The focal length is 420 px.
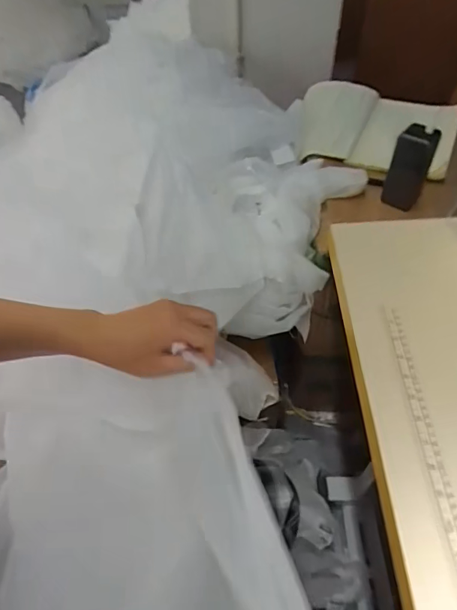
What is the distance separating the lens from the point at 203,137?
2.670 ft

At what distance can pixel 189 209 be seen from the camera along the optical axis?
0.783 metres

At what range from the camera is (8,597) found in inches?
14.61

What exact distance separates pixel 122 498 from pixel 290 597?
0.652 feet

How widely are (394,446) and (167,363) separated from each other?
0.519m

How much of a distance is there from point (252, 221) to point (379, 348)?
1.044 feet

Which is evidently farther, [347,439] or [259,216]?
[347,439]

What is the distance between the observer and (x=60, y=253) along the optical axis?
0.819 m

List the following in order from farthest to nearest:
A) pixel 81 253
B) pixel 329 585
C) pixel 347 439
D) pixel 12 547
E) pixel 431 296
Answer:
pixel 347 439 → pixel 329 585 → pixel 81 253 → pixel 431 296 → pixel 12 547

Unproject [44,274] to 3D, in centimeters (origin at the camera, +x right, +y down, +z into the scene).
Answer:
(-36.7, -6.0, 84.4)

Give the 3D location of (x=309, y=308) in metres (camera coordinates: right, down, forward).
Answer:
(0.154, 0.007, 0.803)

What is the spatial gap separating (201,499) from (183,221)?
516 mm

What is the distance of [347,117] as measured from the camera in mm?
919

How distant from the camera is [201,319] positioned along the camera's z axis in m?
0.419

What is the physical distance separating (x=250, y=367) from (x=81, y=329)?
1.803 ft

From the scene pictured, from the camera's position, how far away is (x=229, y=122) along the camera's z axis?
83.3 centimetres

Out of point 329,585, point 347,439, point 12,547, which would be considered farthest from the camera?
point 347,439

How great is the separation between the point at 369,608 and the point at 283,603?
831mm

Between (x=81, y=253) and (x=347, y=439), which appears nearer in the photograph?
(x=81, y=253)

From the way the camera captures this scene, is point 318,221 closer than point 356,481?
Yes

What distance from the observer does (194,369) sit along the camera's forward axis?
0.408 metres

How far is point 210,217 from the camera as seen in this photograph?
31.12 inches

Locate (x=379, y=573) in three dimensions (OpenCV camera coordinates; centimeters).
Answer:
(33.1, 58.7, 92.7)
